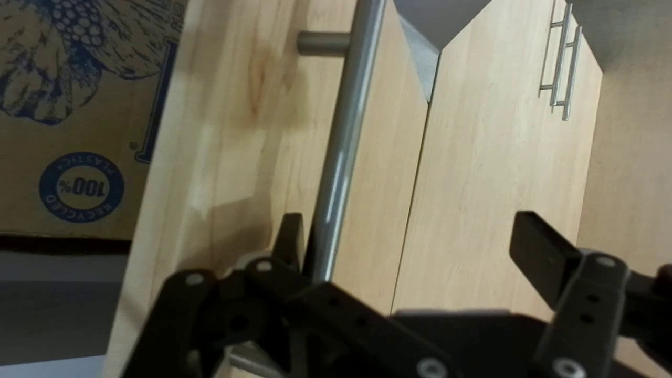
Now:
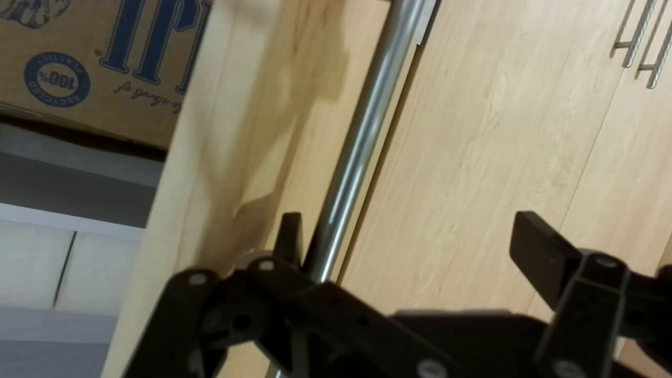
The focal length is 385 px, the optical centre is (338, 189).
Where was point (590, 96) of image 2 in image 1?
[530, 131]
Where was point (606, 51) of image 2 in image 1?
[536, 93]
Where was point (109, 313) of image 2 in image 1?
out of view
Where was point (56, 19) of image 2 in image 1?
[80, 110]
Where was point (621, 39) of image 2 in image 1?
[543, 81]
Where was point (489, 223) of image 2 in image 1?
[481, 256]
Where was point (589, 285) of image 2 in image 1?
on the gripper
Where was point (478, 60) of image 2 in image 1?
[466, 110]
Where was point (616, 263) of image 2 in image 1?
on the gripper
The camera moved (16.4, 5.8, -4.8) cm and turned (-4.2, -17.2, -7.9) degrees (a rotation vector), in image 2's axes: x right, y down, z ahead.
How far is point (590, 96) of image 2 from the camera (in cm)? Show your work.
Match in image 1: (530, 131)
Lens distortion: small
Without the rotation = (530, 131) rotated by (4.2, 17.2, 7.9) degrees = (721, 127)
Parallax in x = 721 - 590 = 131 px
Pixels from centre = 721 - 338 = 383 px
Depth = (focal length * move right - pixels from centre * move ahead) / parallax = (385 * 16.4 - 383 * (-4.8)) / 131 = (6314 - (-1838.4)) / 131 = 8152.4 / 131 = 62.2 cm
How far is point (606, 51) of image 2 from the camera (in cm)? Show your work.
Match in image 1: (536, 93)
Lens distortion: small
Without the rotation = (536, 93) rotated by (4.2, 17.2, 7.9) degrees = (741, 79)
Parallax in x = 741 - 606 = 135 px
Pixels from centre = 741 - 338 = 403 px
Depth = (focal length * move right - pixels from centre * move ahead) / parallax = (385 * 16.4 - 403 * (-4.8)) / 135 = (6314 - (-1934.4)) / 135 = 8248.4 / 135 = 61.1 cm
